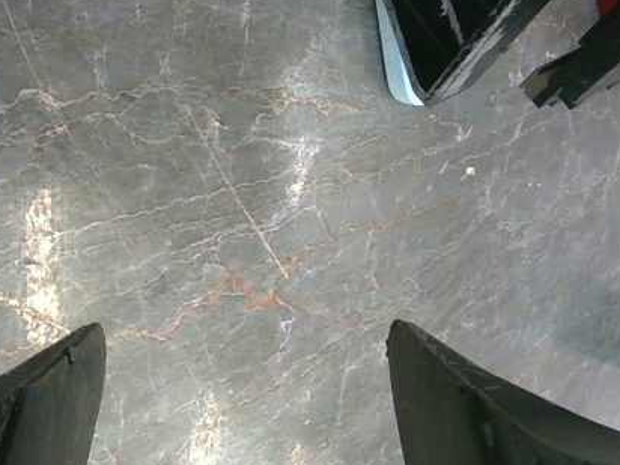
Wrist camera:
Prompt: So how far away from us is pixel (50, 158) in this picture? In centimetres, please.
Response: 17.3 centimetres from the camera.

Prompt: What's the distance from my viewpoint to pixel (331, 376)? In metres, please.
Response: 0.304 metres or so.

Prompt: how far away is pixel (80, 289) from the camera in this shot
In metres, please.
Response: I'd say 0.194 metres.

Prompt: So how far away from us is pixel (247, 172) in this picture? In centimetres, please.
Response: It's roughly 22.4 centimetres from the lens.

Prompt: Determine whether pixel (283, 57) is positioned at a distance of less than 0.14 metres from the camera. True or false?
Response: false

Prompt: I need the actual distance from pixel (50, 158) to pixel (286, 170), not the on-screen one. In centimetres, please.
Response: Around 9.4 centimetres.

